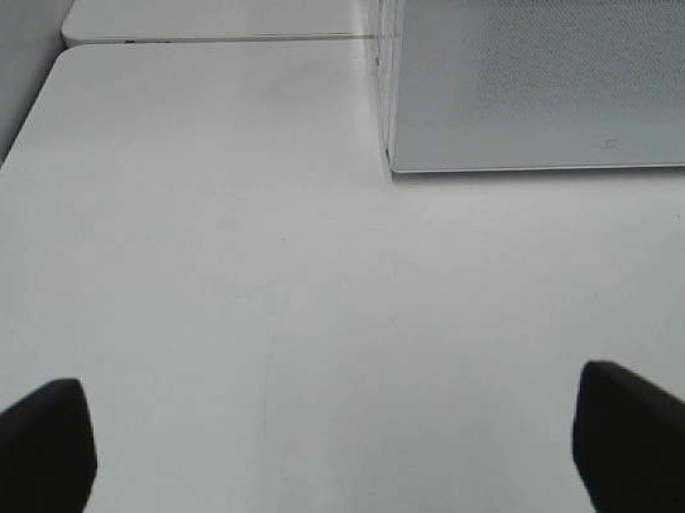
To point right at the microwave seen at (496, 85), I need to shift 12.5 cm to the right and 3.9 cm up.
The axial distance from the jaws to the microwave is 38.1 cm.
